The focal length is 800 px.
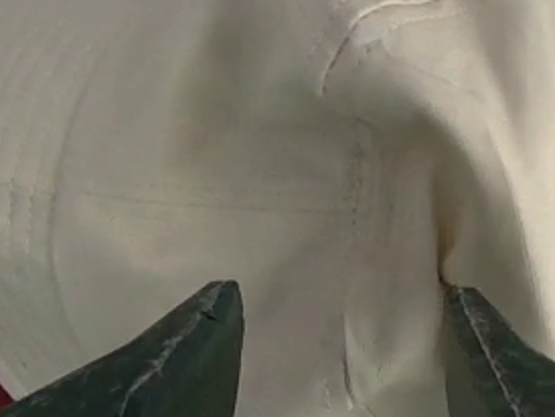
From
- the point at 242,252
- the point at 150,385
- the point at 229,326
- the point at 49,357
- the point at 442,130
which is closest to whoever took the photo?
the point at 150,385

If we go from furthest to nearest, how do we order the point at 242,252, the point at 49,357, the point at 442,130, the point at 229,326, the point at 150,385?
the point at 49,357, the point at 242,252, the point at 442,130, the point at 229,326, the point at 150,385

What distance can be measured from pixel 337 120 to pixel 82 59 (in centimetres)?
7.8

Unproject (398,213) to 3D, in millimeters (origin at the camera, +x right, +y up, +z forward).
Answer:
(25, -1, 165)

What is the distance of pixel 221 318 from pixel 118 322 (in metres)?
0.085

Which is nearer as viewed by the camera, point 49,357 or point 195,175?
point 195,175

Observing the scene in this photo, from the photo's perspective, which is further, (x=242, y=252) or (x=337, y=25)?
(x=242, y=252)

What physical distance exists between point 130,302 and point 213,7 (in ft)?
0.243

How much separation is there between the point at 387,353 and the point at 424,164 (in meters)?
0.043

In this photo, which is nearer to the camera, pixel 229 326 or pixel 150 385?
pixel 150 385

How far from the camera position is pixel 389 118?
0.505ft

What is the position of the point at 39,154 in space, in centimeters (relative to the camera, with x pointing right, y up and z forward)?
(-6.0, 1.4, 21.0)

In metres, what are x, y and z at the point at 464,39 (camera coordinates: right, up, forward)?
(0.037, 0.033, 0.152)

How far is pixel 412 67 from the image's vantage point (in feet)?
0.485

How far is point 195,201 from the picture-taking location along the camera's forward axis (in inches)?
7.55

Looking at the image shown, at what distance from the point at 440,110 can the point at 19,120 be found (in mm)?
118

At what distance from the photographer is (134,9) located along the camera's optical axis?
0.204 m

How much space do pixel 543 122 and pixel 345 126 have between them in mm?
41

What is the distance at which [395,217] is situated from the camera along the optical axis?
16.6 cm

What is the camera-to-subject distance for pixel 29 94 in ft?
0.703

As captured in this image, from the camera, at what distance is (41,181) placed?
20.9 cm

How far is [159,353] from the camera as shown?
11.0 cm

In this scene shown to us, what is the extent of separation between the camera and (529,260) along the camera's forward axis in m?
0.150
